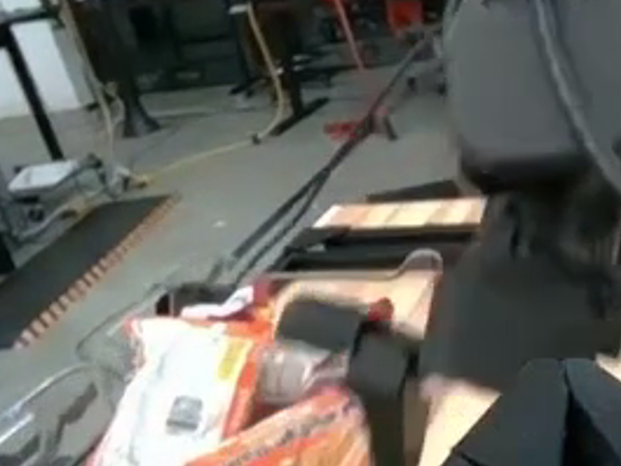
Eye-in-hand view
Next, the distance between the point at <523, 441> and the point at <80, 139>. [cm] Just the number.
590.2

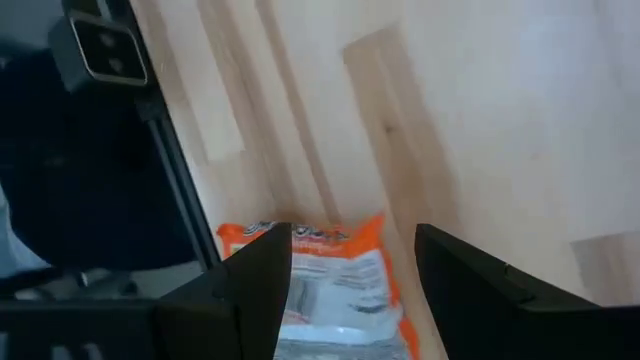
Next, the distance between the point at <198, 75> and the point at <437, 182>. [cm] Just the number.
16.2

